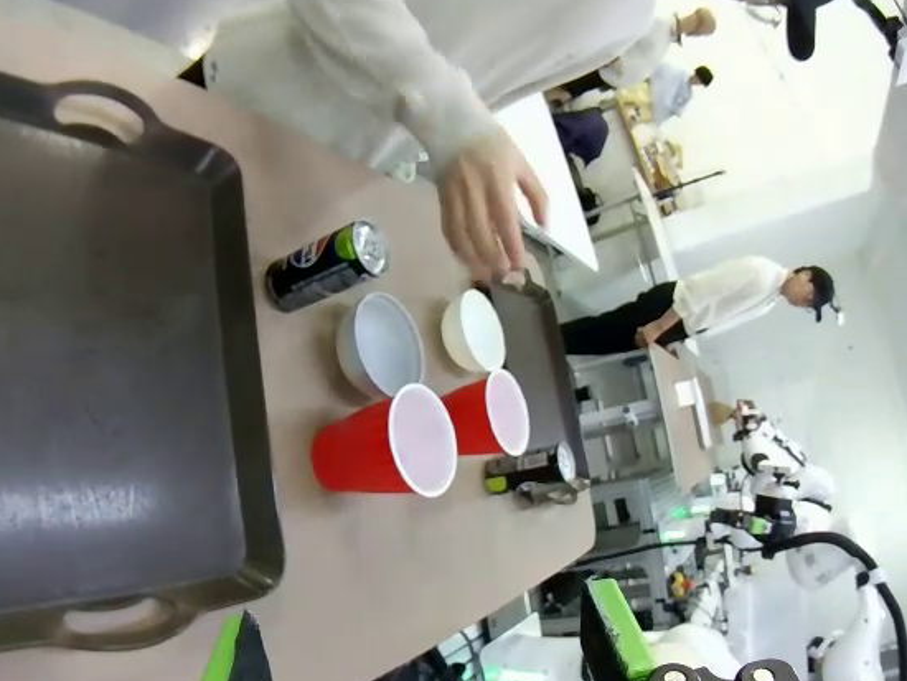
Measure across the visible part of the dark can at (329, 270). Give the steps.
Physical span ≈ 4.9 cm
Edge pixels: (315, 241), (339, 291)
Span in pixels = sqrt((339 - 315)^2 + (291 - 241)^2) = 55 px
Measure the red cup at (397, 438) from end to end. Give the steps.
Physical span ≈ 12.8 cm
Edge pixels: (316, 433), (456, 443)
Span in pixels = sqrt((456 - 316)^2 + (443 - 433)^2) = 140 px
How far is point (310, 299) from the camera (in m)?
0.540
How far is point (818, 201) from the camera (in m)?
3.116
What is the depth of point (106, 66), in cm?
42.7
